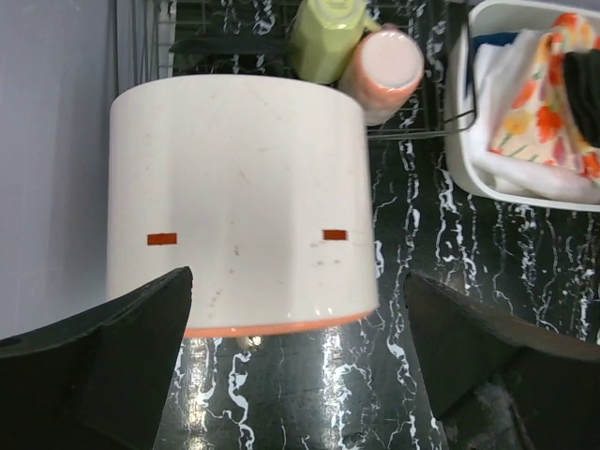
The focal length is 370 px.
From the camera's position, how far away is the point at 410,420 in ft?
1.658

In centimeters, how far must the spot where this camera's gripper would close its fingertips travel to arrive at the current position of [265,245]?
8.6

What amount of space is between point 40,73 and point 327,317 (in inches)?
10.39

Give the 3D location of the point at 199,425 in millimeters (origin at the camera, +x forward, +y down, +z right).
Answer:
(456, 248, -129)

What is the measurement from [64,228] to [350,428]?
0.422 m

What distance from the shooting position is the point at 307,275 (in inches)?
9.42

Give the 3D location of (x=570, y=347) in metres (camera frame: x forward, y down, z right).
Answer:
(0.070, 0.023, 0.052)

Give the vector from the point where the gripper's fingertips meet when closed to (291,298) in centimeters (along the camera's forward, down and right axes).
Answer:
(8.4, 2.5, -0.5)

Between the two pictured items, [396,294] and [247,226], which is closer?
[247,226]

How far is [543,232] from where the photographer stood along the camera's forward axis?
561 millimetres

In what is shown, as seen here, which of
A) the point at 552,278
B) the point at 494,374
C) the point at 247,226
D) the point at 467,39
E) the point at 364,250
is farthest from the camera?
the point at 552,278

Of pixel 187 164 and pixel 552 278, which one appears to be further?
pixel 552 278

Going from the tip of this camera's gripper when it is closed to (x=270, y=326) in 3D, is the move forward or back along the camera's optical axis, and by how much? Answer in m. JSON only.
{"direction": "forward", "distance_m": 0.081}

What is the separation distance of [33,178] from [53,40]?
0.351 feet

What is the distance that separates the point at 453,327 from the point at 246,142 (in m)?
0.177

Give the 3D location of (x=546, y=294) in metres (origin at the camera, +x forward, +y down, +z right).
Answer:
(0.556, 0.102, 0.376)

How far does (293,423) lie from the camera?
47.7cm

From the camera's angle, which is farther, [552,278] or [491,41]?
[552,278]

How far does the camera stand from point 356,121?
0.292 m

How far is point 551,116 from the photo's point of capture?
1.461 feet

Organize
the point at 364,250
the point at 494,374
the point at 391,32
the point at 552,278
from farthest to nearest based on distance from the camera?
the point at 552,278 > the point at 391,32 > the point at 364,250 > the point at 494,374

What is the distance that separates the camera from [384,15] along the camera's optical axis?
0.535 metres

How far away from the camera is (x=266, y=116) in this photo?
0.242 meters

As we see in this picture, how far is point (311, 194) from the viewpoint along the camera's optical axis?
24.7 cm

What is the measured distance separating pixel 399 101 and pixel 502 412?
414mm

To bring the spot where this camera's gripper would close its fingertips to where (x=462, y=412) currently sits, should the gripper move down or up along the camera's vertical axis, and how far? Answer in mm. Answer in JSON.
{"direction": "down", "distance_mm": 29}

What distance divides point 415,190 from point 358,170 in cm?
27.3
